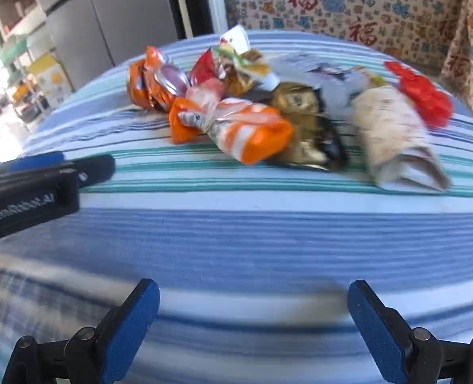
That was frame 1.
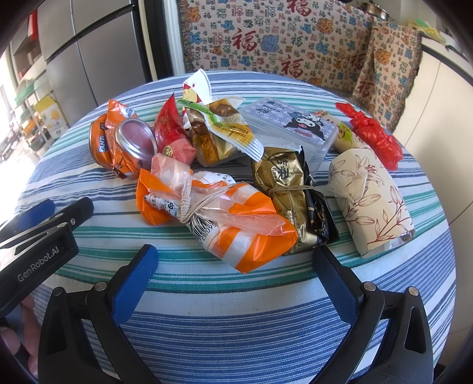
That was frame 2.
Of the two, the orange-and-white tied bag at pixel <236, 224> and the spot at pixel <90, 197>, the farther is the spot at pixel <90, 197>.
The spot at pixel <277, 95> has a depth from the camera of 0.247 m.
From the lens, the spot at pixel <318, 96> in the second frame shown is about 0.259 m away.
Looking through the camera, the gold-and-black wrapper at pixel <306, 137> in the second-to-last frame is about 0.151 m away.
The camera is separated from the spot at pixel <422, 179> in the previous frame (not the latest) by 0.130 m.
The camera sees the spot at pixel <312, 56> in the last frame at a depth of 0.642 m.
